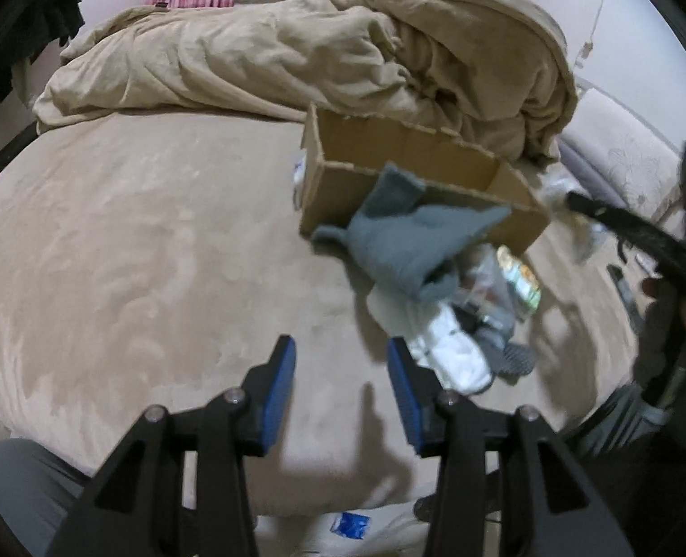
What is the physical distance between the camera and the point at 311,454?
0.426 feet

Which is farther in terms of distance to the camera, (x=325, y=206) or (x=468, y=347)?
(x=325, y=206)

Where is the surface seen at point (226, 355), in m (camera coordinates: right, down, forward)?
(-0.068, 0.045, 0.148)

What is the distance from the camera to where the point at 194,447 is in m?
0.07

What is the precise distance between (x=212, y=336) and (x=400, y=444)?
13.1 centimetres

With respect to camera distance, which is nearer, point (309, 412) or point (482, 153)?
point (309, 412)

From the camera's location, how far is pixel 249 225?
0.681 feet

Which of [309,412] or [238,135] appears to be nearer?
[309,412]

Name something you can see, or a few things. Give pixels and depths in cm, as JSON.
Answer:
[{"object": "tan bed", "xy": [139, 256], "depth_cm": 16.6}, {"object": "rumpled beige duvet", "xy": [251, 62], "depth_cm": 29.5}, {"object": "grey sock", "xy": [413, 238], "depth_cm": 14.2}, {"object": "open cardboard box", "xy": [355, 152], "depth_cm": 27.6}]

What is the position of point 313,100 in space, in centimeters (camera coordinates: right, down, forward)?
(-4.3, -26.4, 34.8)

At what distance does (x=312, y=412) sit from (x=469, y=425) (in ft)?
0.34

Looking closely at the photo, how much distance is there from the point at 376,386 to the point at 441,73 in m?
0.46

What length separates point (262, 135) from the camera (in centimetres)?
31.5

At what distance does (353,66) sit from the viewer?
1.025 ft

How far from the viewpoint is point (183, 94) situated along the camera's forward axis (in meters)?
0.31

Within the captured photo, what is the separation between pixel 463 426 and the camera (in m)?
0.06

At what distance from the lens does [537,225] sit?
0.761 ft

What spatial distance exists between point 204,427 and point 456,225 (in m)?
0.15
